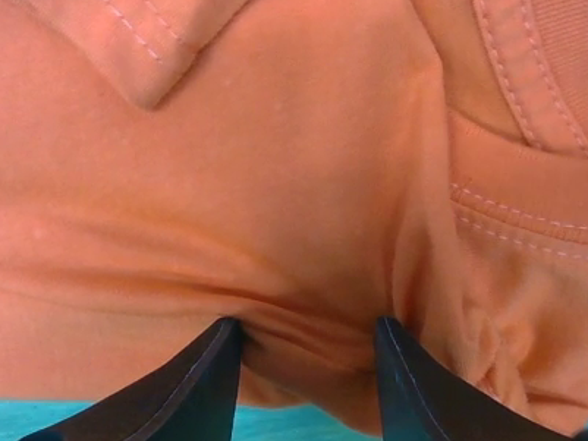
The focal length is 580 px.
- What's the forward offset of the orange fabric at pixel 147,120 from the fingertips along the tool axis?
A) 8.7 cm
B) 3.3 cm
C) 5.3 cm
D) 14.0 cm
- B
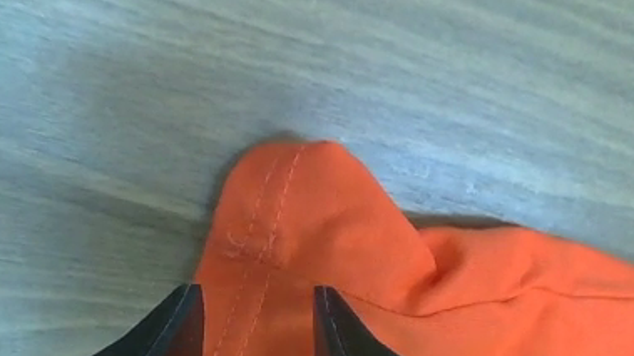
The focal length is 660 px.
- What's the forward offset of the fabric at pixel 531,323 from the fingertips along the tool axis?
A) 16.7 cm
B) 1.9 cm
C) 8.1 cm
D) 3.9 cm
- B
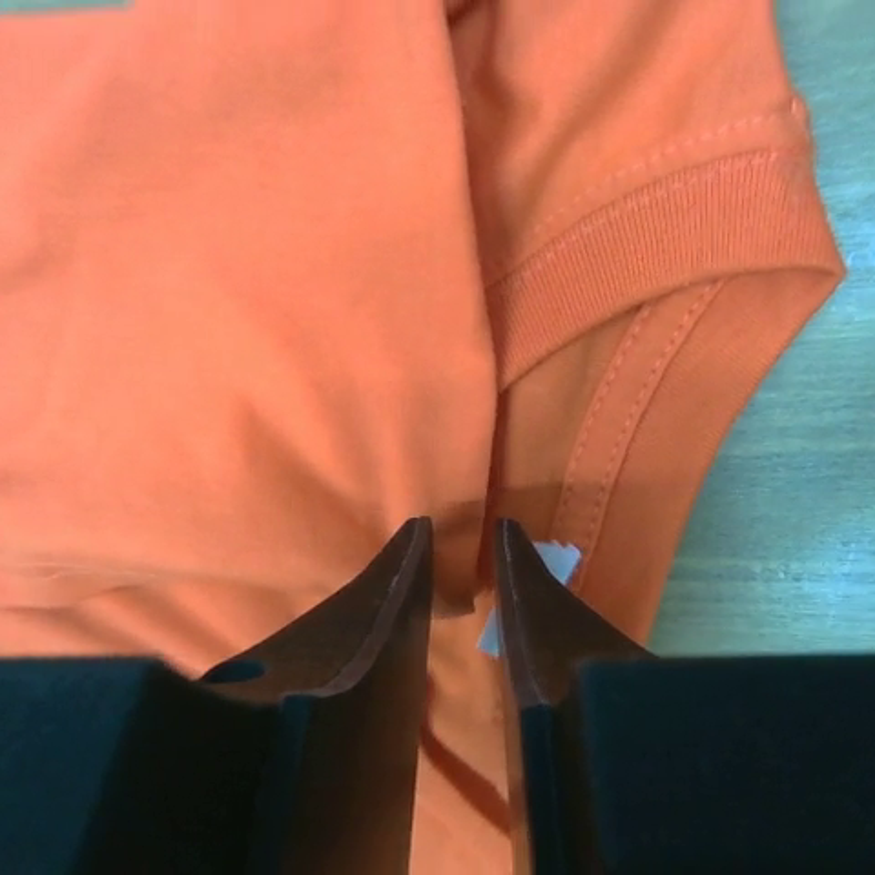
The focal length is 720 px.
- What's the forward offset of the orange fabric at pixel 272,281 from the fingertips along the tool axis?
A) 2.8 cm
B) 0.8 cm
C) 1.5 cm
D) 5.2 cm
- D
